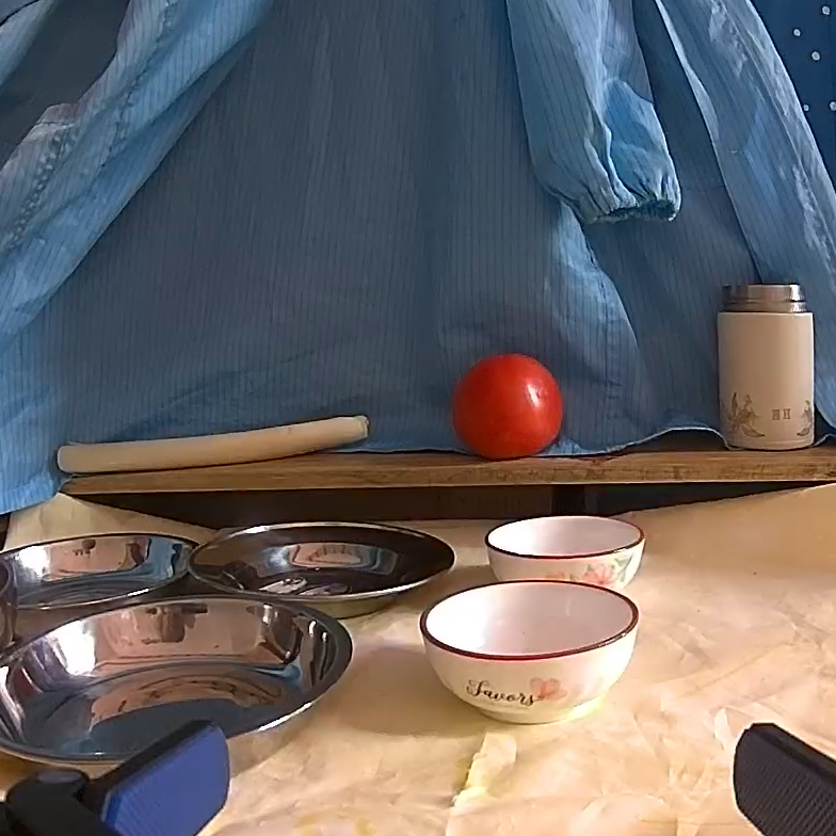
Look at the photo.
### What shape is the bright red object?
Round, like a ball

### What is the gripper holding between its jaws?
Nothing

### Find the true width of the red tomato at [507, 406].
It measures about 2.8 inches.

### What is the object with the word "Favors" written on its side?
A bowl

